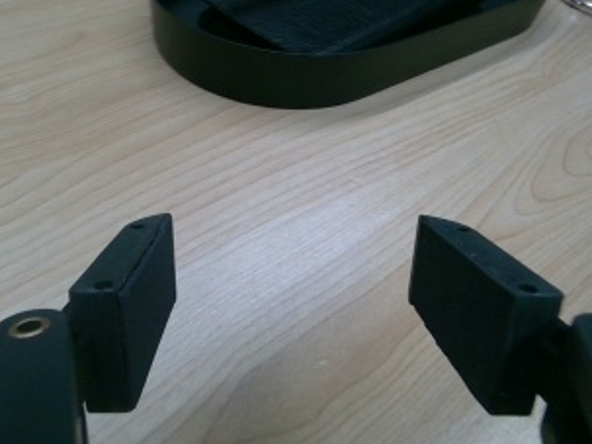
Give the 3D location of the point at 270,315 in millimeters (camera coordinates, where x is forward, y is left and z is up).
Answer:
(145, 9, -32)

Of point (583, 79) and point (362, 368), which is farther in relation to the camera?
point (583, 79)

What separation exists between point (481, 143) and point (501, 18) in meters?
0.10

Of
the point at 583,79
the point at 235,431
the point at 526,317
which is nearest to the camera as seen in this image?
the point at 526,317

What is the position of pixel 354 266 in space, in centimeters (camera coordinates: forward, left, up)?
(16.3, -2.2, -1.7)

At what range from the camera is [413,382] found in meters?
0.14

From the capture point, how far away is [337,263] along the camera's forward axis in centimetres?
16.3

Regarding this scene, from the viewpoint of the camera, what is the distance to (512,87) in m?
0.26

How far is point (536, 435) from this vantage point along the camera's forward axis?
135mm

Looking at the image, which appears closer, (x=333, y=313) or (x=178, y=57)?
(x=333, y=313)

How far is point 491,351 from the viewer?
77mm

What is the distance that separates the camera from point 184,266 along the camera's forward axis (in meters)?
0.15

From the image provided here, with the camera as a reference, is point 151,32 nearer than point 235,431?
No

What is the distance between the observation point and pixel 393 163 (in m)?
0.20

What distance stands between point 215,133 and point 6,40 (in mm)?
136

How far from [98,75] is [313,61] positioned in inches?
4.35

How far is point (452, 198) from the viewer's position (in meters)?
0.19

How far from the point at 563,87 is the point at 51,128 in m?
0.28

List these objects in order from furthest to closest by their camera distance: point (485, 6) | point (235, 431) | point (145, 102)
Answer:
point (485, 6), point (145, 102), point (235, 431)

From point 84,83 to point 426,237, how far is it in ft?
0.62

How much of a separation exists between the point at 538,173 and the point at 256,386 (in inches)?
6.67

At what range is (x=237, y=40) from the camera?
0.23 metres

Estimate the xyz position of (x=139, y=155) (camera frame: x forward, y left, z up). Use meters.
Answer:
(0.181, 0.069, 0.029)
